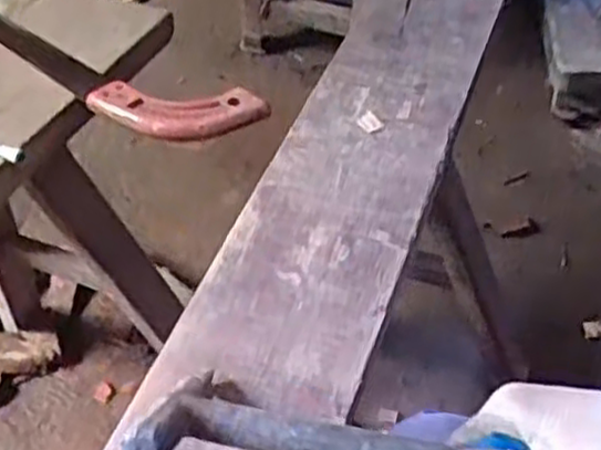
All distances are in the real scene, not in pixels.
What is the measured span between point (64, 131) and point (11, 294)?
0.37m

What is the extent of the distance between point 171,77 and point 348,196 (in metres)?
0.92

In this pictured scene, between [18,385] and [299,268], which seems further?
[18,385]

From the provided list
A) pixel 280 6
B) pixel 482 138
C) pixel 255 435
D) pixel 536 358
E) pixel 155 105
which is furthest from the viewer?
pixel 280 6

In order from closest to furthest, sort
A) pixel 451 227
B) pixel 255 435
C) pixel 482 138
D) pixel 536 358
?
pixel 255 435 → pixel 451 227 → pixel 536 358 → pixel 482 138

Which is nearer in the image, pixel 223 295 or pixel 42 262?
pixel 223 295

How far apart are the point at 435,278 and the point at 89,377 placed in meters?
0.50

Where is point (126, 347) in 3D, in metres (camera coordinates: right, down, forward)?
(-0.239, 0.169, 1.160)

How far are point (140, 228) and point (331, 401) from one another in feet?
2.80

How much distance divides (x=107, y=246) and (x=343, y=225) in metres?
0.33

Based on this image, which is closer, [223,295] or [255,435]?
[255,435]

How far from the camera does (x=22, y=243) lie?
3.162 ft

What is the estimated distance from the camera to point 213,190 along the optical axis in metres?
1.33

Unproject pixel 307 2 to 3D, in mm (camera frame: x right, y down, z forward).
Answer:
(12, -394, 1490)

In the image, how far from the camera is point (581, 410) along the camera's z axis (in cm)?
41.2

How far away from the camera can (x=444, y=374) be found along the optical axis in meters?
1.06

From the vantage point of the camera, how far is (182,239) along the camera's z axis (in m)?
1.32

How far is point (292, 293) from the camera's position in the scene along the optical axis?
1.914 feet

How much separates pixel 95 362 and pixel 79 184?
0.41 meters

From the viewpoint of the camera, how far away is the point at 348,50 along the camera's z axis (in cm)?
79.0

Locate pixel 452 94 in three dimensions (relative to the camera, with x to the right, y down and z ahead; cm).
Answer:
(13.3, -11.5, 73.3)

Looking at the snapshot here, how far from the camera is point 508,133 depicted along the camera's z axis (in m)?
1.31

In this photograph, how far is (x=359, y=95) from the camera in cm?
74.0
